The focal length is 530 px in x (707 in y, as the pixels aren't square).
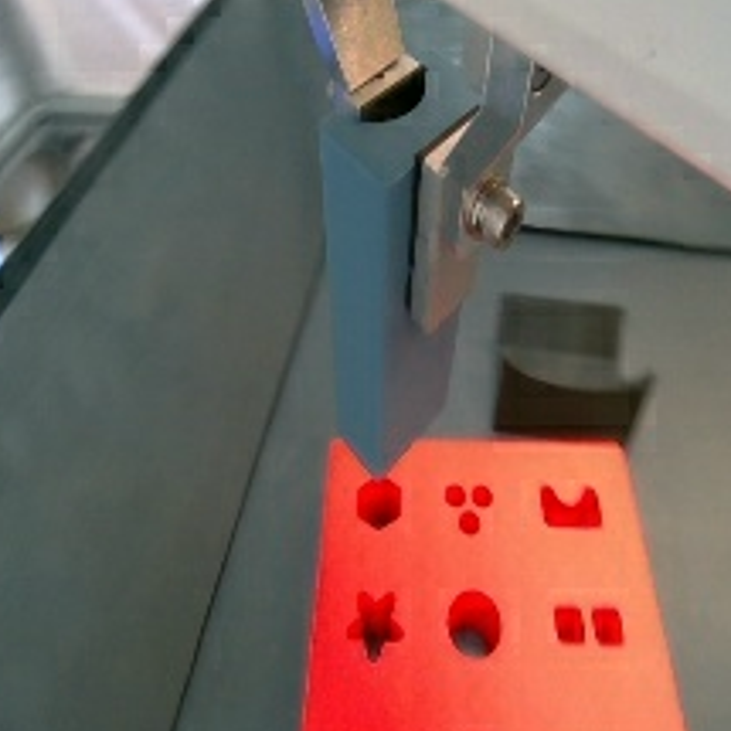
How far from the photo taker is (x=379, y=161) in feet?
0.39

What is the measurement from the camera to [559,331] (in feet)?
1.70

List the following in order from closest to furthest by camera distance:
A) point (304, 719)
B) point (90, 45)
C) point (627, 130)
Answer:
point (304, 719)
point (627, 130)
point (90, 45)

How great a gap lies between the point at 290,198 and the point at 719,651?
0.51m

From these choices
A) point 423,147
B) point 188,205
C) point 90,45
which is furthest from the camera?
point 90,45

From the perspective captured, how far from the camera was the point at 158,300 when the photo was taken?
0.45 m

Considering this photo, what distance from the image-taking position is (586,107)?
60.3 centimetres

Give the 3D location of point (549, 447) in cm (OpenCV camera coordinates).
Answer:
(14.4, 4.8, 41.4)

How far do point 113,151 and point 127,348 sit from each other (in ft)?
0.47

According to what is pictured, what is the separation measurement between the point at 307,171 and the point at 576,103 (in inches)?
12.46

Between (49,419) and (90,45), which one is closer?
(49,419)

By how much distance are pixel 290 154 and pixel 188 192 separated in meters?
0.16

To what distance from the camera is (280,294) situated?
1.821 feet

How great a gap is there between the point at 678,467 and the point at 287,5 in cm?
58.5

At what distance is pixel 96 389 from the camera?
0.39m

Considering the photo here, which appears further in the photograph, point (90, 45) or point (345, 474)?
point (90, 45)

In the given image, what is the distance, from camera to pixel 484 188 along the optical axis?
0.374 feet

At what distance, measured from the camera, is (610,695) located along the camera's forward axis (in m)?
0.32

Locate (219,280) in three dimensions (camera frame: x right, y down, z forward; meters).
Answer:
(-0.137, -0.060, 0.502)

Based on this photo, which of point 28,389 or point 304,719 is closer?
point 304,719

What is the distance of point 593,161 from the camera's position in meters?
0.60

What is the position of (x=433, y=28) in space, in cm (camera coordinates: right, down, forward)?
(8.1, -30.0, 63.2)

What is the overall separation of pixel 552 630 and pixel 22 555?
0.34m
